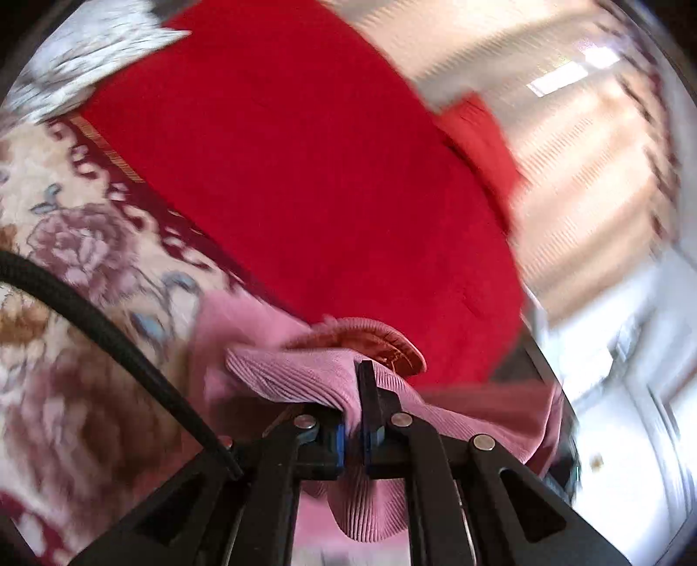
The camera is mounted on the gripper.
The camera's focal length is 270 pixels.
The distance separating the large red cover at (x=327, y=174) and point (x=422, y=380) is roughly 19 inches.
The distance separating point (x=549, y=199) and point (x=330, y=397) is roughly 48 inches.
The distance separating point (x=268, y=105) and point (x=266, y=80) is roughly 2 inches.
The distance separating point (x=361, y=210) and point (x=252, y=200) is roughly 8 inches.
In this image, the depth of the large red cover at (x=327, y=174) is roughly 17 inches.
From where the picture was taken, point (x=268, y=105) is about 14 inches away.
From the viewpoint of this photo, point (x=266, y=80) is 13 inches away.
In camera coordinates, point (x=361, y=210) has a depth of 18 inches.
